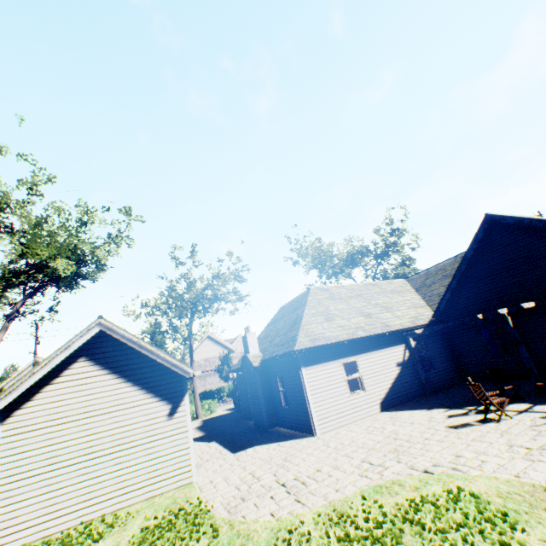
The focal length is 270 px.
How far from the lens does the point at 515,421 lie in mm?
8008

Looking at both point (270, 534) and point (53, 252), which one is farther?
point (53, 252)

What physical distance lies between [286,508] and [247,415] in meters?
13.7

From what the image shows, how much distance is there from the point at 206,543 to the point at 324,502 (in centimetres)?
250

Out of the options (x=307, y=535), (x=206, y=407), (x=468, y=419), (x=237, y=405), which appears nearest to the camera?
(x=307, y=535)

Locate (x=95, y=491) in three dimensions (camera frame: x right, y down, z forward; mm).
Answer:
(-5213, 6412, 8000)

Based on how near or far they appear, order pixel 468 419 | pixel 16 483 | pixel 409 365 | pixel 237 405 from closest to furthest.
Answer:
pixel 16 483 < pixel 468 419 < pixel 409 365 < pixel 237 405

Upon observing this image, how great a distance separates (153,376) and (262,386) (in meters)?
6.98

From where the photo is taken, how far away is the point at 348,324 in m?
14.7

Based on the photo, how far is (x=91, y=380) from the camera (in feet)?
29.4

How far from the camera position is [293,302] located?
21422 mm

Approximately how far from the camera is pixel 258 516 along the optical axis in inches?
233

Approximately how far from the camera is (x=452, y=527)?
4273mm

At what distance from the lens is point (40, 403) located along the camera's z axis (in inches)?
326

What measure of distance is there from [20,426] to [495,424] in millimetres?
13915

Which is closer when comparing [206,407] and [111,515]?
[111,515]

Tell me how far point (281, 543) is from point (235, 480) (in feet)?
12.9

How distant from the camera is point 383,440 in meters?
8.85

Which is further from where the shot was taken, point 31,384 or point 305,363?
point 305,363

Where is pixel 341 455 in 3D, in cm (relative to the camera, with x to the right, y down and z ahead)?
(211, 560, 840)

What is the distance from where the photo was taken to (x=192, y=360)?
90.5ft

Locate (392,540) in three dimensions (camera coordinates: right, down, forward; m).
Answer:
(1.84, 4.11, 4.20)

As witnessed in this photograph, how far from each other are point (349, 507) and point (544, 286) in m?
13.2
